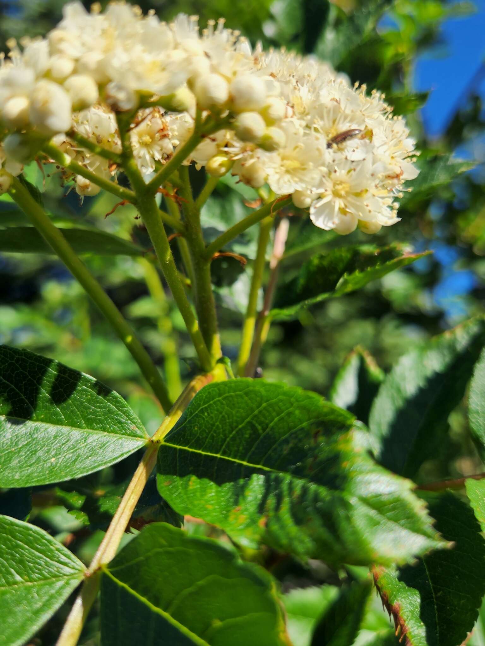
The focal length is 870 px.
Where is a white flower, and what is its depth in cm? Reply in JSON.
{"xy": [151, 142], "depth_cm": 13.7}
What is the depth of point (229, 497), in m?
0.116
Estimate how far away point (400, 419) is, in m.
0.172
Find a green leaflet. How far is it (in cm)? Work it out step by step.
Location: (290, 475)
Edge pixels: (175, 427), (439, 541)
Apparent size = √((439 − 175)² + (541 − 427)²) = 288 px
Physical size ≈ 3.8 cm
Depth = focal length × physical size ÷ apparent size = 870 × 3.8 ÷ 288 = 11.5 cm
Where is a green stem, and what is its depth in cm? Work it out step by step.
Location: (162, 246)
Edge pixels: (119, 114), (209, 370)
Apparent size = √((209 − 119)² + (370 − 114)²) = 271 px
Physical size ≈ 4.1 cm
Depth = focal length × physical size ÷ apparent size = 870 × 4.1 ÷ 271 = 13.2 cm
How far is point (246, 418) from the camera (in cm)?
12.1
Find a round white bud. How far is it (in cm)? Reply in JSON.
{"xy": [50, 108], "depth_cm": 11.0}
